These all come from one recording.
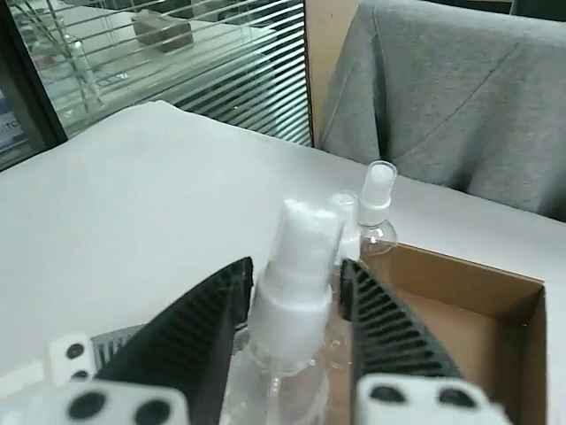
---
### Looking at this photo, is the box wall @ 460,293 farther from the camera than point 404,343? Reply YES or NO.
YES.

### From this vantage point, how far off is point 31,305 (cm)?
Roughly 40.1 centimetres.

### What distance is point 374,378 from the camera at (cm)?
Roughly 8.1 centimetres.

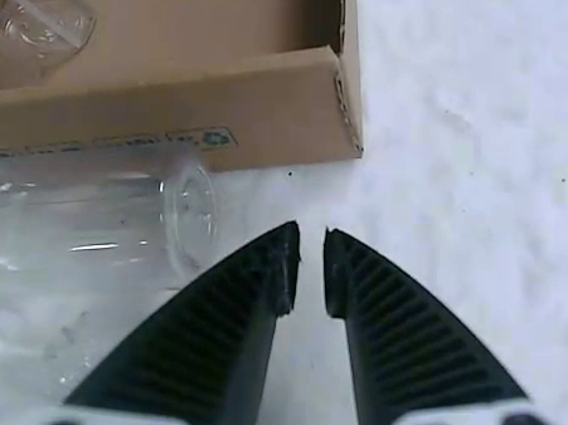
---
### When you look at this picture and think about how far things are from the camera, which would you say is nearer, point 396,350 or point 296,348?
Point 396,350.

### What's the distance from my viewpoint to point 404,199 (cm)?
Roughly 17.4 centimetres.

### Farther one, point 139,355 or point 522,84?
Point 522,84.

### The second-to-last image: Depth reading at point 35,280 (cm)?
Roughly 42.7 centimetres.

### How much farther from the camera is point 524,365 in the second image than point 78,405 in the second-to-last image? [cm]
7.5 centimetres.

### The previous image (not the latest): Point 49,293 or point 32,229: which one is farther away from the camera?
Point 32,229.

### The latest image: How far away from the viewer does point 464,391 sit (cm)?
Roughly 8.9 centimetres.

